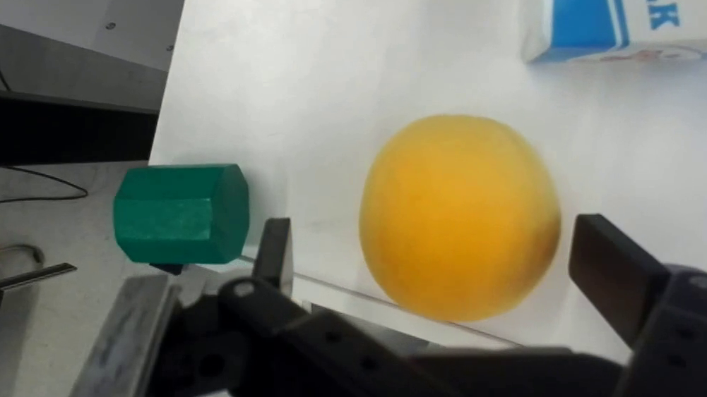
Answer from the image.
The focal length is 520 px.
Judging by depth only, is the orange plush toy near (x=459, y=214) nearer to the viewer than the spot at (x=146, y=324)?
No.
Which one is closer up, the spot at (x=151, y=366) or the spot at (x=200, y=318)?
The spot at (x=151, y=366).
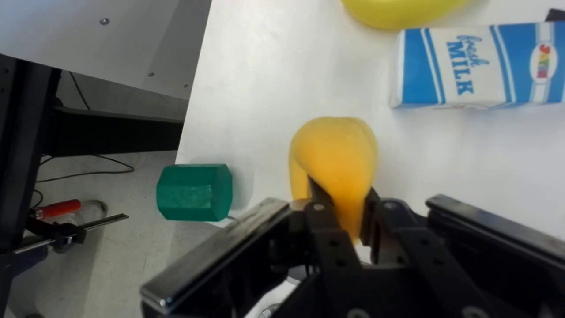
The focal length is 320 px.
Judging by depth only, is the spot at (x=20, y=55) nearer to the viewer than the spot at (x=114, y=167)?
Yes.
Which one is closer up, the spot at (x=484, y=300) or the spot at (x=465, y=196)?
The spot at (x=484, y=300).
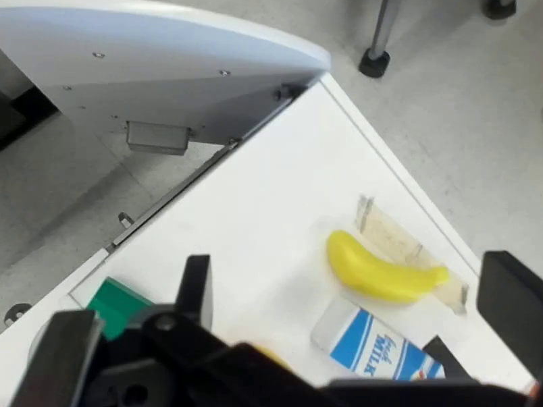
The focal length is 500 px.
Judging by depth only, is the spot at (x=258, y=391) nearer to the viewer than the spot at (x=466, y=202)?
Yes.
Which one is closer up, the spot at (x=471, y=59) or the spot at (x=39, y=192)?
The spot at (x=39, y=192).
